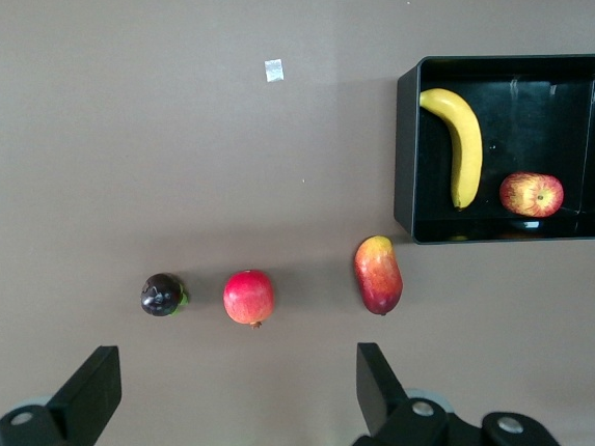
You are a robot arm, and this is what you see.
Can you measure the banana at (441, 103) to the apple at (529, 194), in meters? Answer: ~0.178 m
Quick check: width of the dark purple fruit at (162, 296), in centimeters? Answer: 6.0 cm or so.
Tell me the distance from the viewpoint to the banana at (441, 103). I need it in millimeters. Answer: 569 mm, roughly.
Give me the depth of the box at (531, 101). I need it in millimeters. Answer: Its depth is about 606 mm.
